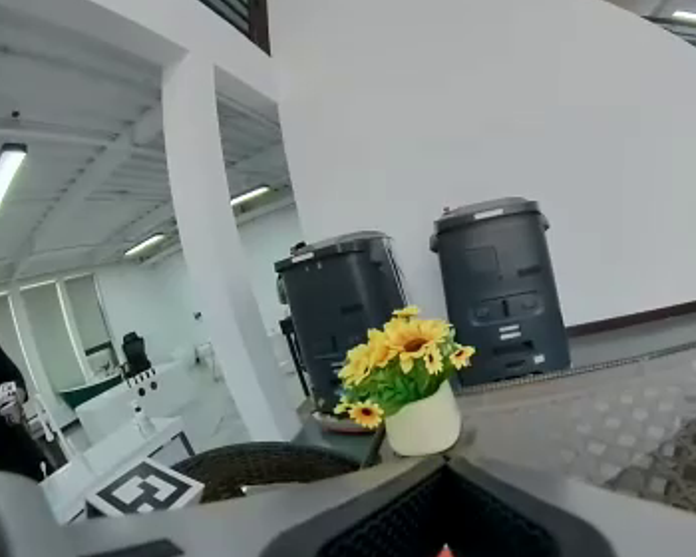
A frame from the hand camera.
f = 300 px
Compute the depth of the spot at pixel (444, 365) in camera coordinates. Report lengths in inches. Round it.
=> 13 in
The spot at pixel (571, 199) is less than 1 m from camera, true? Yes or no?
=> No
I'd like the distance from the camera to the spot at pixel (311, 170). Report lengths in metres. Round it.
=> 2.27 m
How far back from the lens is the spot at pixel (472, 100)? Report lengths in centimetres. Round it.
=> 177 cm
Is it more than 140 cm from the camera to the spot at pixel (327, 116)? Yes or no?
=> Yes
